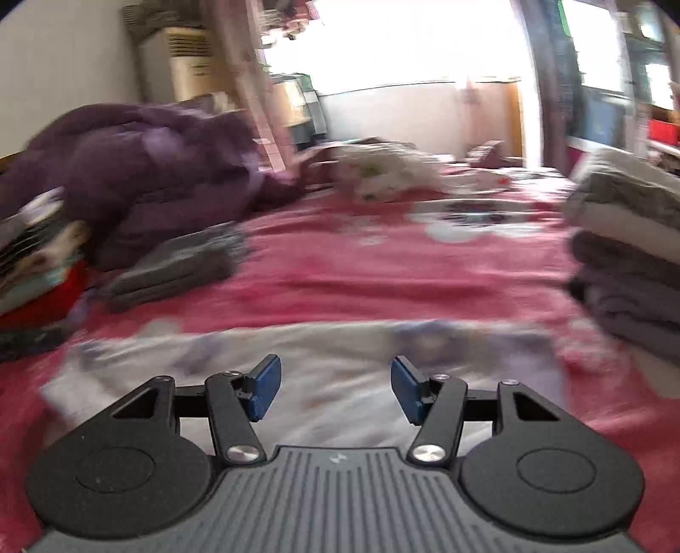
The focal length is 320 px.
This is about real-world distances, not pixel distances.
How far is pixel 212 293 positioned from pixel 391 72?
326.0 centimetres

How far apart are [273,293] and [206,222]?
1.113 feet

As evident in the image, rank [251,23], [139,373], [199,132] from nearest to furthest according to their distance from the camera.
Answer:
[139,373] < [199,132] < [251,23]

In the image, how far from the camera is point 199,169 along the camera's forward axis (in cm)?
62.7

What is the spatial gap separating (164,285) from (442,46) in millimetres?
3360

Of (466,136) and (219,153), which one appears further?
(466,136)

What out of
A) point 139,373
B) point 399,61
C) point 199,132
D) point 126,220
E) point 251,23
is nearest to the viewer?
point 139,373

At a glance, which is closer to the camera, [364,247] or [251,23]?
[364,247]

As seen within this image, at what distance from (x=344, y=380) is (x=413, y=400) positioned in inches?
4.06

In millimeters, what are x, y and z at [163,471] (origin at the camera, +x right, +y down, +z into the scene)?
(-33, 35, 46)

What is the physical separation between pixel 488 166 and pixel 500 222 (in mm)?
510

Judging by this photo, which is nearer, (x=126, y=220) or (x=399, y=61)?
(x=126, y=220)

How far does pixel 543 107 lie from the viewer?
137.0 centimetres

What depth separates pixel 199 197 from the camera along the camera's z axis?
0.603 m

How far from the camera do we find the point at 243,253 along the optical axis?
0.459 meters

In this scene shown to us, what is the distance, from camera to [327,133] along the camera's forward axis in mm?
2727

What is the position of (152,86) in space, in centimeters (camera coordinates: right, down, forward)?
(-117.8, -128.5, 147.5)

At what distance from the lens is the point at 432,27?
226.6 cm

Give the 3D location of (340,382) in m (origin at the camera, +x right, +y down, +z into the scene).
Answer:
(0.003, 0.060, 0.192)

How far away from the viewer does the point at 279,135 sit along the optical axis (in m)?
1.942

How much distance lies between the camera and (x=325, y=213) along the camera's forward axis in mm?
590

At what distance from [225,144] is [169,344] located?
0.560 m

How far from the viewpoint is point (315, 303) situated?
1.042ft
